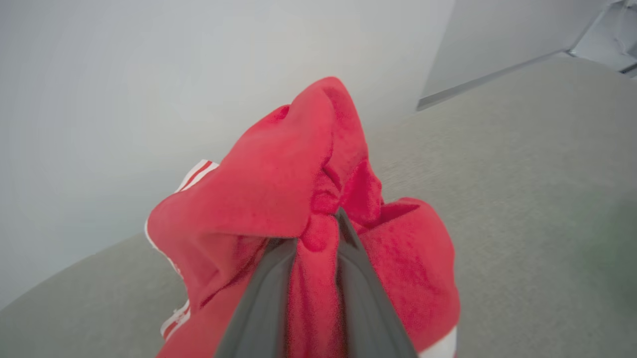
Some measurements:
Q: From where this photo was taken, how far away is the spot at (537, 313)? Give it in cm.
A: 21 centimetres
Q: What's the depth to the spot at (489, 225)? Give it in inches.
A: 10 inches
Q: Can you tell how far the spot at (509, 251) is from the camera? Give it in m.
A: 0.25 metres
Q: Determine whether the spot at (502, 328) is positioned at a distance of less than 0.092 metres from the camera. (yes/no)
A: no
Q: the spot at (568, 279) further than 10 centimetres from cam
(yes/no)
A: yes
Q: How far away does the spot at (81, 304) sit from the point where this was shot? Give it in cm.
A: 24 centimetres
